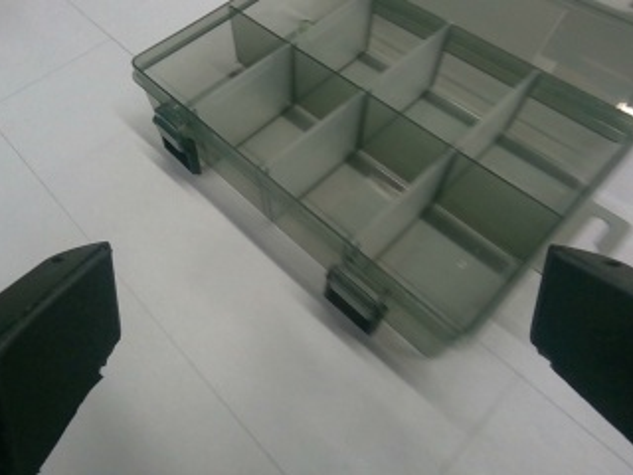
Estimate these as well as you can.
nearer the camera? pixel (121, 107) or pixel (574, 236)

pixel (574, 236)

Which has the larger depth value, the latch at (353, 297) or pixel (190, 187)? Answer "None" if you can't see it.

pixel (190, 187)

